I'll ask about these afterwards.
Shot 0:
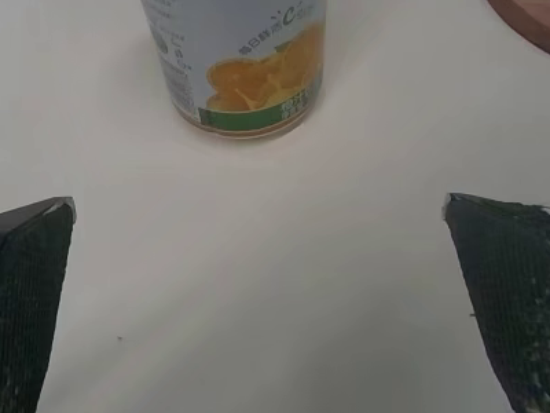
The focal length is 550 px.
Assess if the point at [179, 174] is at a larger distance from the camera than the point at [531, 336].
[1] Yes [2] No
[1] Yes
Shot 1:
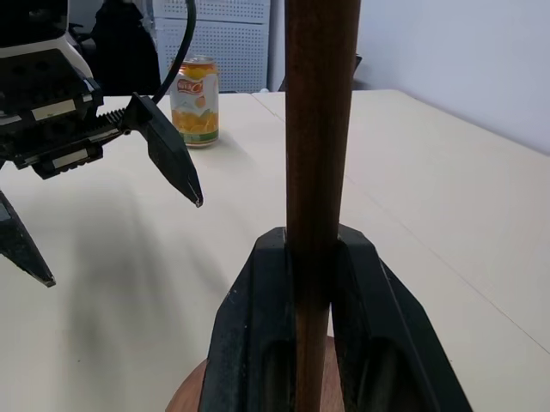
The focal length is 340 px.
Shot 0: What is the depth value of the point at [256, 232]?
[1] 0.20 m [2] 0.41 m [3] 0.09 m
[1] 0.20 m
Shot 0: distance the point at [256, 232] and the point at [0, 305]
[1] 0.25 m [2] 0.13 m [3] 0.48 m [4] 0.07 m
[2] 0.13 m
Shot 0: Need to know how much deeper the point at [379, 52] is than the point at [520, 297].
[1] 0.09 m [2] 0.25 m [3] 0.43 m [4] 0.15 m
[4] 0.15 m
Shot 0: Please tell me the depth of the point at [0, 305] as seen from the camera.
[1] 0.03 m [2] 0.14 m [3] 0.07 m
[3] 0.07 m
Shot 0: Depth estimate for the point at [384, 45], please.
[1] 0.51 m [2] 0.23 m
[2] 0.23 m
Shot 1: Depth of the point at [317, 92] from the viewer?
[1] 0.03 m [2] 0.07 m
[2] 0.07 m
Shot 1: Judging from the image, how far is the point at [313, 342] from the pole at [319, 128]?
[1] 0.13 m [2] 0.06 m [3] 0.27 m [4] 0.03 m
[2] 0.06 m
